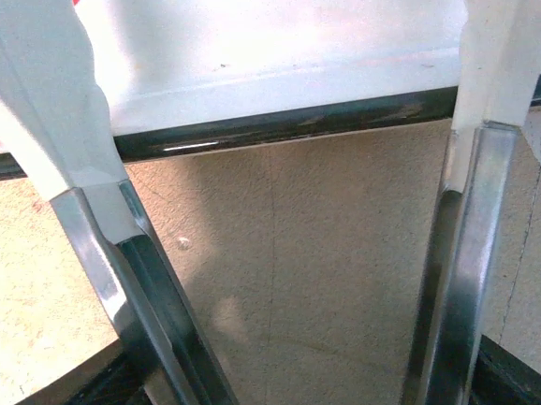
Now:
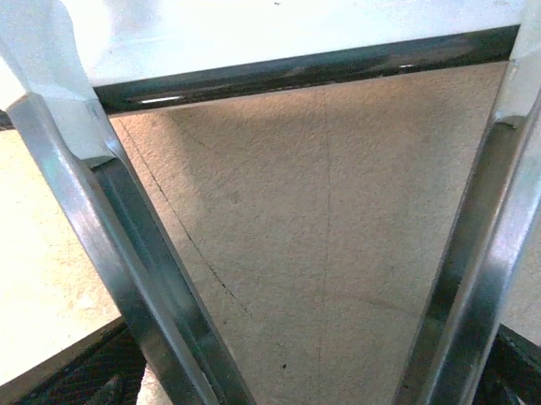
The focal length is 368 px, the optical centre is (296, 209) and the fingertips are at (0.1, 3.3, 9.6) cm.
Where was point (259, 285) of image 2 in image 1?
[209, 328]
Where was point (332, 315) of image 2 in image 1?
[277, 359]
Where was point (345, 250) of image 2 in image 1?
[290, 295]
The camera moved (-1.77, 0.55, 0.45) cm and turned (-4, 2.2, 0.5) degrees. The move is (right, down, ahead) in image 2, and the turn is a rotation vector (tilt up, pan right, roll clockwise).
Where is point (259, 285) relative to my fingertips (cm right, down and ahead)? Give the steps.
Same point in image 1: (209, 328)
Lens distortion: small
With the camera's turn undone = (209, 328) rotated by (4, -2.2, -0.5) degrees = (197, 302)
Disparity in x = 197 - 259 = -62 px
Pixels from centre = 197 - 296 = -99 px
Depth = (focal length · move right - pixels from centre · move ahead) / disparity = (368 · (-1.77) - (-99) · 0.45) / (-62) = (-651.36 - (-44.55)) / (-62) = -606.81 / (-62) = 9.8 cm
Right of the camera = (x - centre x) · depth / focal length = (259 - 296) · 9.8 / 368 = -1.0 cm
Down from the camera = (y - centre y) · depth / focal length = (285 - 209) · 9.8 / 368 = 2.0 cm
Offset = (right, down, depth) - fingertips = (-1.0, 2.0, 9.8) - (0.1, 3.3, 9.6) = (-1.1, -1.3, 0.2) cm
Would closing now pinch that exact spot? maybe
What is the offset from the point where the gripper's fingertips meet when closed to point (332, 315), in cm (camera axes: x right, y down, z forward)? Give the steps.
Same point in image 1: (277, 359)
Lens distortion: small
With the camera's turn undone = (277, 359) rotated by (4, -2.2, -0.5) degrees = (265, 330)
Disparity in x = 265 - 332 = -67 px
Pixels from centre = 265 - 296 = -31 px
Depth = (focal length · move right - pixels from centre · move ahead) / disparity = (368 · (-1.77) - (-31) · 0.45) / (-67) = (-651.36 - (-13.95)) / (-67) = -637.41 / (-67) = 9.5 cm
Right of the camera = (x - centre x) · depth / focal length = (332 - 296) · 9.5 / 368 = 0.9 cm
Down from the camera = (y - centre y) · depth / focal length = (315 - 209) · 9.5 / 368 = 2.7 cm
Offset = (right, down, depth) - fingertips = (0.9, 2.7, 9.5) - (0.1, 3.3, 9.6) = (0.8, -0.6, -0.1) cm
Would closing now pinch that exact spot? yes
